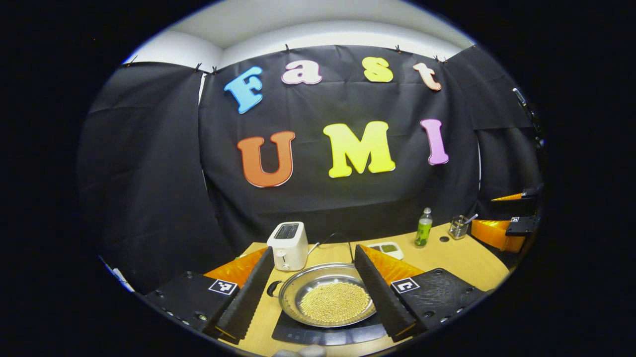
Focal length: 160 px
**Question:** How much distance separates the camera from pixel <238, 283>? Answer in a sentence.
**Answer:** From the viewpoint of this photo, pixel <238, 283> is 0.071 m away.

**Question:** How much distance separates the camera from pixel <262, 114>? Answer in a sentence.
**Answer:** From the viewpoint of this photo, pixel <262, 114> is 0.714 m away.

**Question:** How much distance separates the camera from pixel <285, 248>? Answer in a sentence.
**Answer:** From the viewpoint of this photo, pixel <285, 248> is 0.493 m away.

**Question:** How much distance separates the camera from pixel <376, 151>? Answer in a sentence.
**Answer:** From the viewpoint of this photo, pixel <376, 151> is 0.721 m away.

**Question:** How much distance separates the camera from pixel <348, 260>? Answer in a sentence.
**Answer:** From the viewpoint of this photo, pixel <348, 260> is 0.568 m away.

